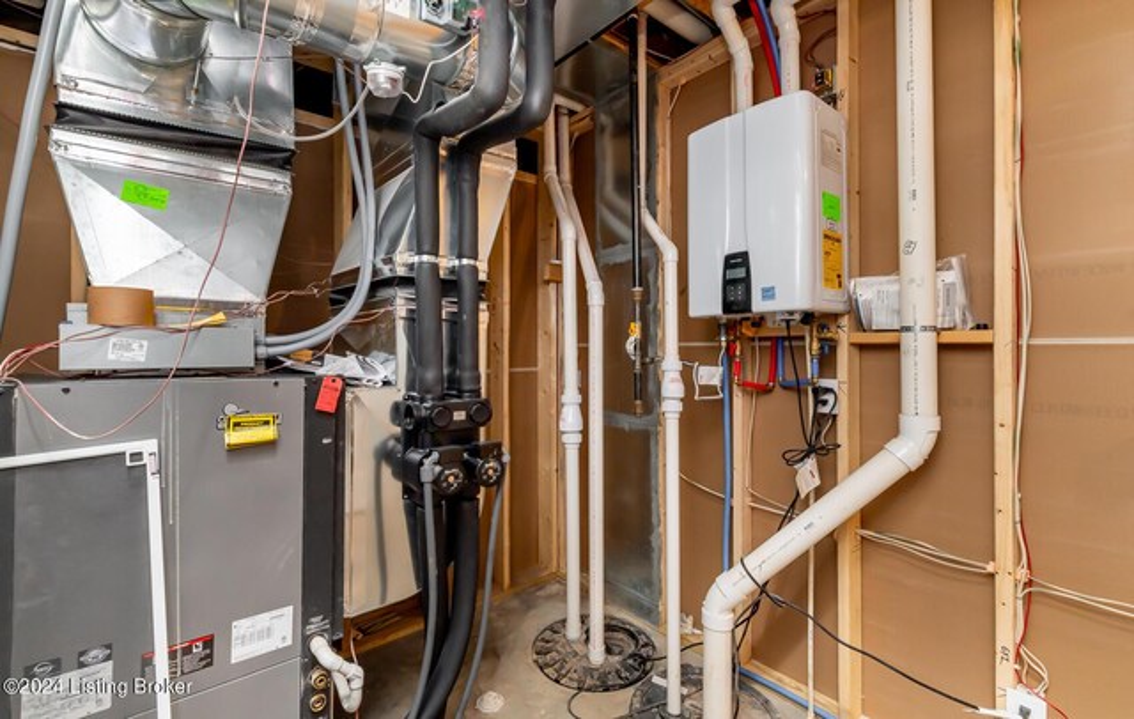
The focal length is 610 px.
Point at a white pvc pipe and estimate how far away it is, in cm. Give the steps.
Pixel: (590, 406)
Edges: (564, 114), (601, 661)
Apparent size = √((601 − 564)² + (661 − 114)²) = 548 px
Real size ≈ 185.0 cm
Distance from the camera = focal length × real size / apparent size = 610 × 185.0 / 548 = 205.9 cm
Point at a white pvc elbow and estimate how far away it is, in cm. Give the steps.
Pixel: (341, 673)
Edges: (316, 636), (360, 705)
Apparent size = √((360 − 316)² + (705 − 636)²) = 82 px
Real size ≈ 19.1 cm
Distance from the camera = focal length × real size / apparent size = 610 × 19.1 / 82 = 142.1 cm
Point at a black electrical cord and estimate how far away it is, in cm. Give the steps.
Pixel: (870, 656)
Edges: (762, 592), (978, 711)
Apparent size = √((978 − 762)² + (711 − 592)²) = 247 px
Real size ≈ 71.6 cm
Distance from the camera = focal length × real size / apparent size = 610 × 71.6 / 247 = 176.8 cm
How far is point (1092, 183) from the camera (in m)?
1.347
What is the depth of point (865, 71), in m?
1.672
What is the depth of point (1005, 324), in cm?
141.2
